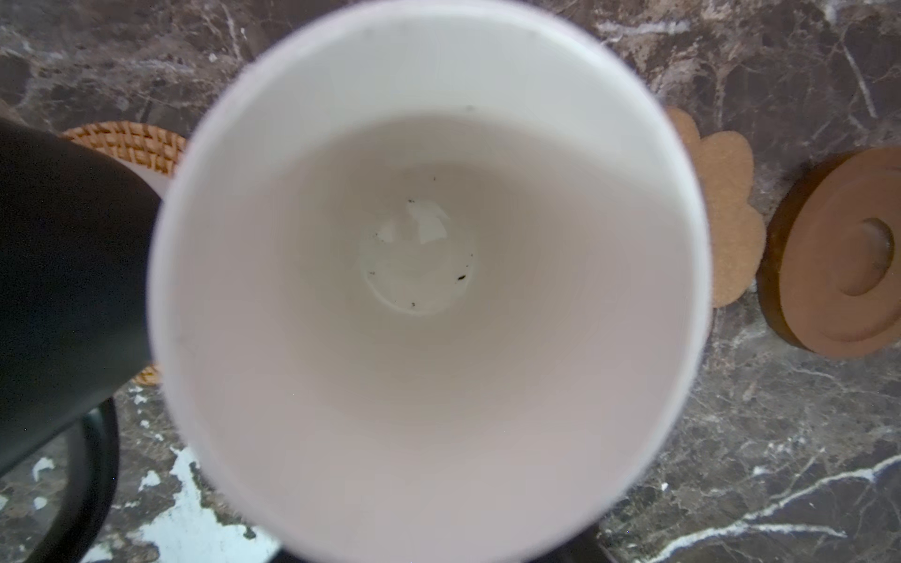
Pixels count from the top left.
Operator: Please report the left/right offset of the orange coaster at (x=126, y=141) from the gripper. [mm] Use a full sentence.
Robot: To line the gripper up with the orange coaster at (x=126, y=141), it needs to move 127mm left.
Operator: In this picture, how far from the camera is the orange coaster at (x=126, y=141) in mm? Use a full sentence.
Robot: Seen from the camera, the orange coaster at (x=126, y=141) lies at a depth of 130mm.
